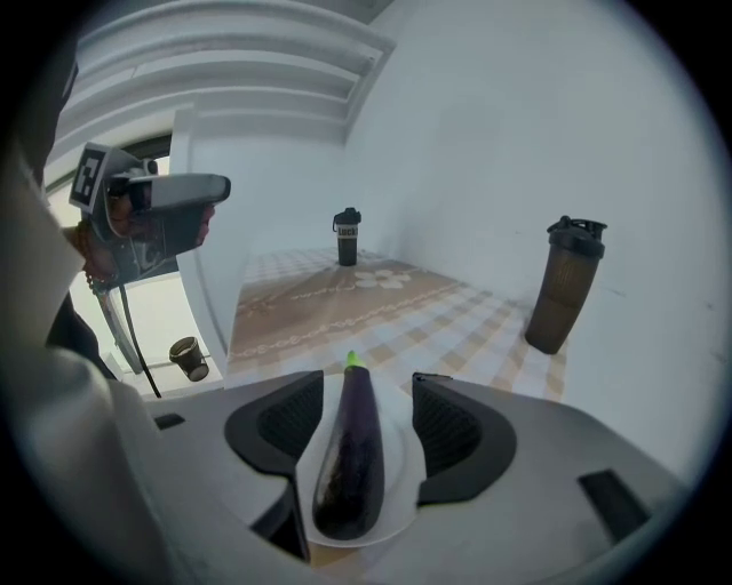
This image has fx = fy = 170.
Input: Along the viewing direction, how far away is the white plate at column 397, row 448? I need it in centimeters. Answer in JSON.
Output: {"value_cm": 11.5}
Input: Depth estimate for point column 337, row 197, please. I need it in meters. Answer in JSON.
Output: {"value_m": 1.081}
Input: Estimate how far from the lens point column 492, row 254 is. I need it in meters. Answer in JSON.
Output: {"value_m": 0.432}
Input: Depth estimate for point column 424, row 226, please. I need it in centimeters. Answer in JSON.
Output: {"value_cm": 61.7}
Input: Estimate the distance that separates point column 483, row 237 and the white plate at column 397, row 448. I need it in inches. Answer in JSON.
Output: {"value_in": 21.4}
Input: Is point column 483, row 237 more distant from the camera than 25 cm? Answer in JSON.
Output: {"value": true}
